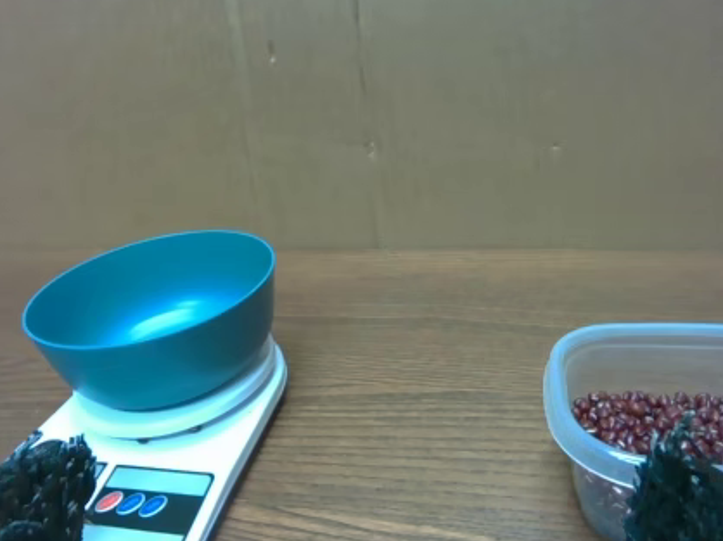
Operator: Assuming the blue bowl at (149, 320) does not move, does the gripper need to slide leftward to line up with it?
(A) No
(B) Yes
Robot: B
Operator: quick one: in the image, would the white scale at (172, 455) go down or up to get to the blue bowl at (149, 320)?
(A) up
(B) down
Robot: A
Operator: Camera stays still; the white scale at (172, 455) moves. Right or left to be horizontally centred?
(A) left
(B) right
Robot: B
